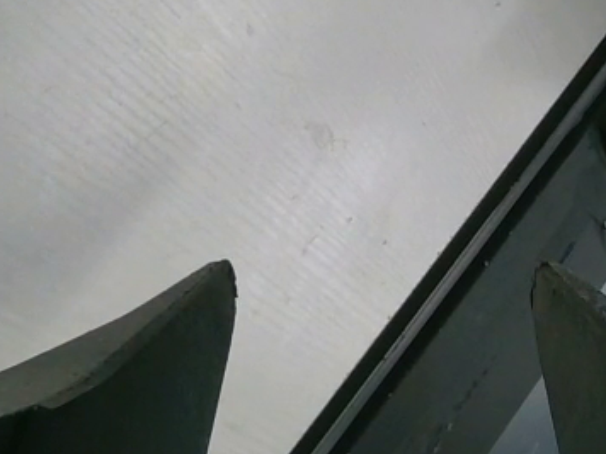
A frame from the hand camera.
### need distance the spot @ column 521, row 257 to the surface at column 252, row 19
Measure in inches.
9.4

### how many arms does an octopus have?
eight arms

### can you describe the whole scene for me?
a pale, off-white surface with faint ridges and a few small specks and smudges fills most of the view. along its lower right side there's a dark strip with a lighter grey line running diagonally. two dark, worn-looking gripper fingers reach in, one at the lower left and one at the right.

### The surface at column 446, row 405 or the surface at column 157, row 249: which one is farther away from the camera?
surface at column 446, row 405

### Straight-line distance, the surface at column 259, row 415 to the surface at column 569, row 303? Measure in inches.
9.5

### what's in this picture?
a close-up of a pale, finely ridged surface with a dark edge running diagonally beside it, and dark gripper fingers poking in from the bottom and right.

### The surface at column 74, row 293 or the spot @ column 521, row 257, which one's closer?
surface at column 74, row 293

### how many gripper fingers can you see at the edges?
two fingers

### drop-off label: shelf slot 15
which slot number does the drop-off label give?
the label says slot 15.

